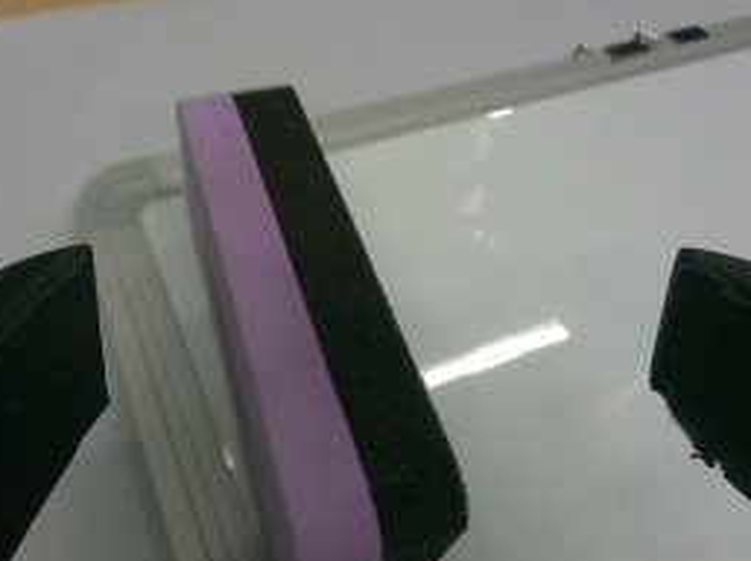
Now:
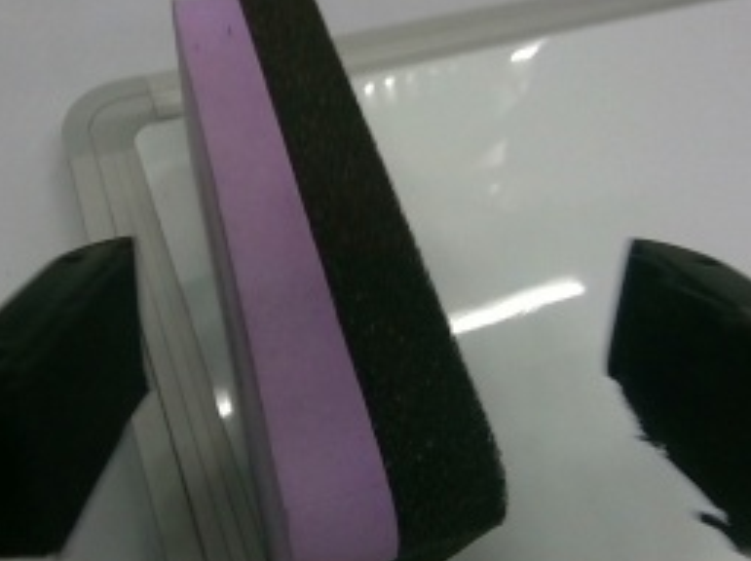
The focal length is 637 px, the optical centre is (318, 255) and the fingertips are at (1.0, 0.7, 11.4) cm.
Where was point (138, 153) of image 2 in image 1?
[144, 227]
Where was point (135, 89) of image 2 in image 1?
[140, 169]
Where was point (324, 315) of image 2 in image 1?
[315, 365]
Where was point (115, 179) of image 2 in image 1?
[125, 251]
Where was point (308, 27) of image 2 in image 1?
[293, 122]
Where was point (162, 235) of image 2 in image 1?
[168, 299]
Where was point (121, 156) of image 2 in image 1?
[129, 230]
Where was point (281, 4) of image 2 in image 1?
[270, 102]
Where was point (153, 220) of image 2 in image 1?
[159, 286]
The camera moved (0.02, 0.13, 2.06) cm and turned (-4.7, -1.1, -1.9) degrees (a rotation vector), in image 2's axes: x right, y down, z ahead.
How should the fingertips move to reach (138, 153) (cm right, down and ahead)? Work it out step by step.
Match in image 1: (144, 227)
Lens distortion: small
Without the rotation = (144, 227) rotated by (4.7, 1.1, 1.9) degrees = (158, 169)
Parallax in x = 158 - 138 = 20 px
Pixels from centre = 158 - 318 = -160 px
Depth = (focal length * move right - pixels from centre * move ahead) / parallax = (637 * 0.02 - (-160) * 2.06) / 20 = (12.74 - (-329.6)) / 20 = 342.34 / 20 = 17.1 cm
Right of the camera = (x - centre x) * depth / focal length = (138 - 318) * 17.1 / 637 = -4.8 cm
Down from the camera = (y - centre y) * depth / focal length = (153 - 255) * 17.1 / 637 = -2.7 cm
Offset = (right, down, depth) - fingertips = (-4.8, -2.7, 17.1) - (1.0, 0.7, 11.4) = (-5.8, -3.4, 5.7) cm
Between the fingers? no
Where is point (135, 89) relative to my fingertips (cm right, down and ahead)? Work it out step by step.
Match in image 1: (140, 169)
Lens distortion: small
Without the rotation = (140, 169) rotated by (4.7, 1.1, 1.9) degrees = (154, 110)
Parallax in y = 110 - 89 = 21 px
Pixels from centre = 110 - 255 = -145 px
Depth = (focal length * move down - pixels from centre * move ahead) / parallax = (637 * 0.13 - (-145) * 2.06) / 21 = (82.81 - (-298.7)) / 21 = 381.51 / 21 = 18.2 cm
Right of the camera = (x - centre x) * depth / focal length = (135 - 318) * 18.2 / 637 = -5.2 cm
Down from the camera = (y - centre y) * depth / focal length = (89 - 255) * 18.2 / 637 = -4.7 cm
Offset = (right, down, depth) - fingertips = (-5.2, -4.7, 18.2) - (1.0, 0.7, 11.4) = (-6.2, -5.4, 6.8) cm
Between the fingers? no
